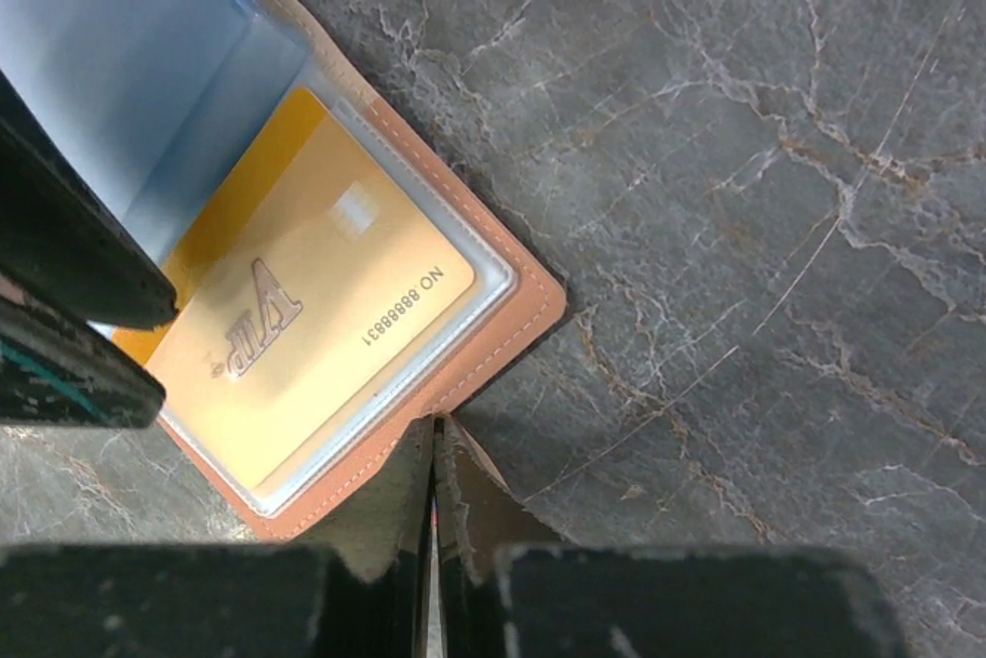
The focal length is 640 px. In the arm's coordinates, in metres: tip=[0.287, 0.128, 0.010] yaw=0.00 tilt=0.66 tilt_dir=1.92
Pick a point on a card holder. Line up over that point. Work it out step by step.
Card holder: pixel (287, 445)
Spot straight below the gripper: (438, 422)
Gap right in the image ~ -0.037 m
Gap up in the image ~ -0.007 m
Image right, in the arm's axes = (cos(yaw), sin(yaw)) = (cos(0.00), sin(0.00)) = (1.000, 0.000)
Image up, in the arm's axes = (-sin(yaw), cos(yaw)) = (0.000, 1.000)
Move = gap right * image right + gap up * image up = -0.037 * (1.000, 0.000) + (-0.007) * (0.000, 1.000) = (-0.037, -0.007) m
Goal = tip + move = (0.287, 0.128) + (-0.037, -0.007) = (0.250, 0.121) m
Distance to move = sqrt((-0.037)**2 + (-0.007)**2) = 0.038 m
Lined up already (within 0.02 m)? 0.038 >= 0.02, so no
